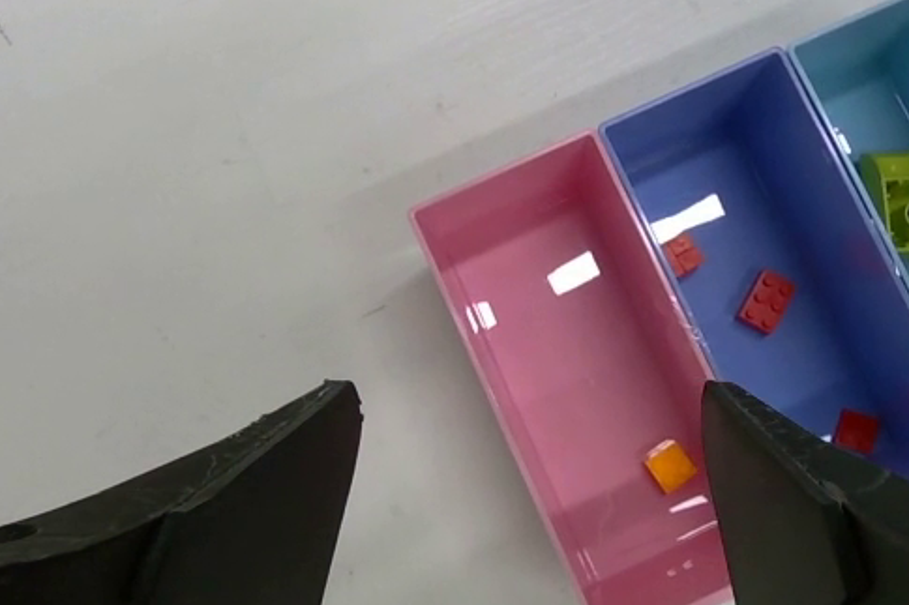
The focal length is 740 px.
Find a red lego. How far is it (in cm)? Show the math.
Pixel: (769, 296)
Edge pixels: (753, 327), (779, 275)
Span in pixels = sqrt((779 - 753)^2 + (327 - 275)^2) = 58 px
Real span ≈ 2.5 cm
Distance = focal length * real span / span in pixels = 740 * 2.5 / 58 = 31.9 cm
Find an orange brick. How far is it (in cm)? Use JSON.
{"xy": [670, 465], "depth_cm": 30.6}
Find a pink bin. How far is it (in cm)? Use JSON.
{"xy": [591, 364], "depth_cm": 31.8}
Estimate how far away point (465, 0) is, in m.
0.34
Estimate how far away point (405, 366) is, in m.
0.32
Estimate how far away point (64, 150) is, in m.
0.34
